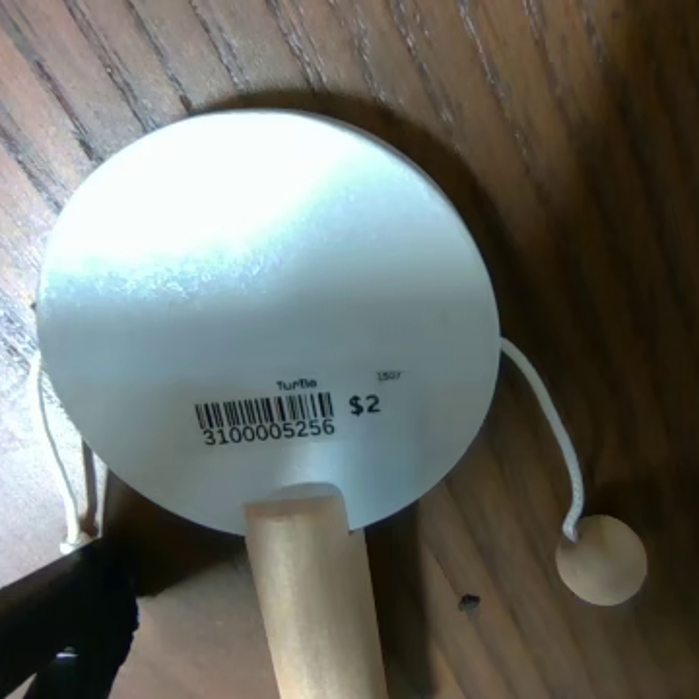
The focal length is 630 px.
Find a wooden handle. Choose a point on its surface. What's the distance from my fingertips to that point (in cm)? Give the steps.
Where the fingertips would meet: at (418, 574), depth ≈ 9.5 cm
Wooden handle: at (307, 556), depth ≈ 7.8 cm
Ahead = object depth − fingertip depth = 7.8 − 9.5 = -1.7 cm
Right of the fingertips ≈ -1.4 cm
Down from the fingertips ≈ -0.8 cm
Total distance = √(ahead² + right² + down²) = √((-1.7)² + (-1.4)² + (-0.8)²) = 2.3 cm
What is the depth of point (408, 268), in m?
0.07
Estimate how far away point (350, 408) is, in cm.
7.4
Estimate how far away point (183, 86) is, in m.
0.07
